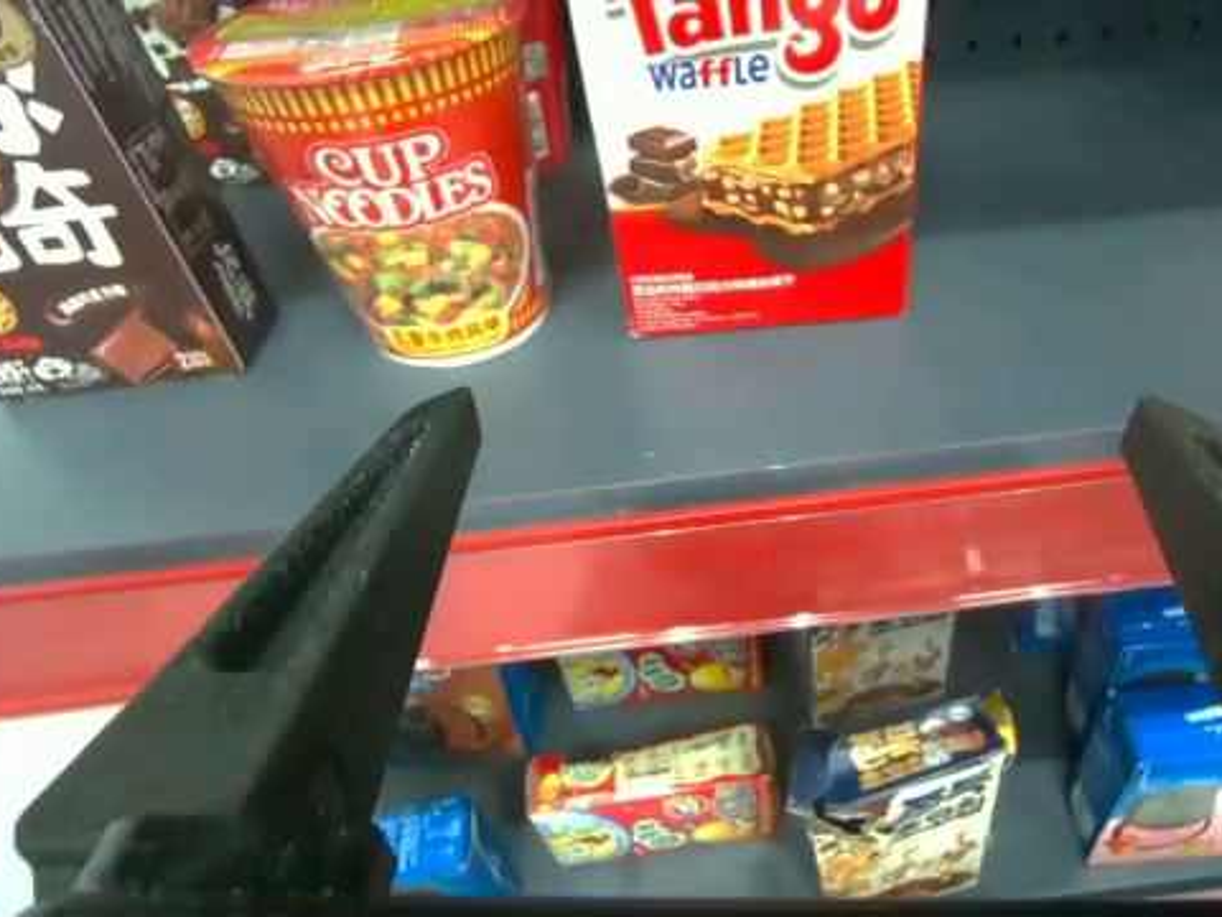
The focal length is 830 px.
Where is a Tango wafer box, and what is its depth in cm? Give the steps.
Location: (754, 92)
Edges: (602, 168), (915, 168)
Size in the image = 915 - 602 = 313 px
True size: about 9.7 cm
Distance from the camera = focal length * true size / size in the image = 830 * 9.7 / 313 = 25.7 cm
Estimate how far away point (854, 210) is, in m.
0.27
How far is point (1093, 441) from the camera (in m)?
0.25
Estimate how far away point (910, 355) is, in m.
0.28
